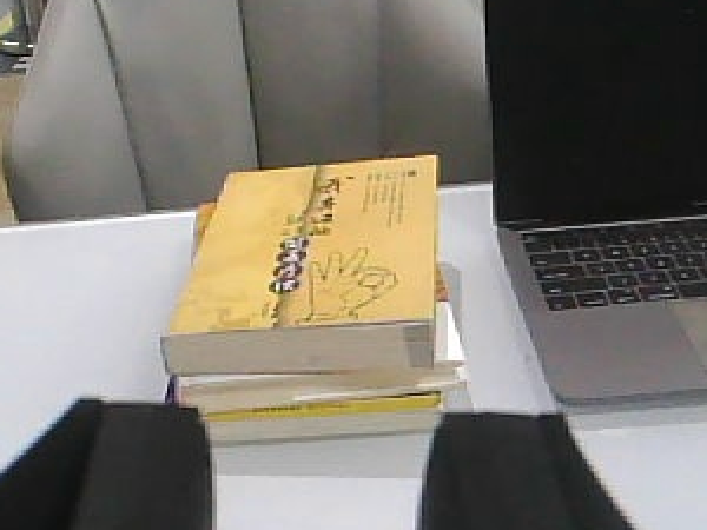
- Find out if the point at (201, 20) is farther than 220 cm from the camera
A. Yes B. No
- B
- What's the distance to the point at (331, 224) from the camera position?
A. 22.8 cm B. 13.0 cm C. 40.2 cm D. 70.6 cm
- D
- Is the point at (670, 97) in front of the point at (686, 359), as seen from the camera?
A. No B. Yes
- A
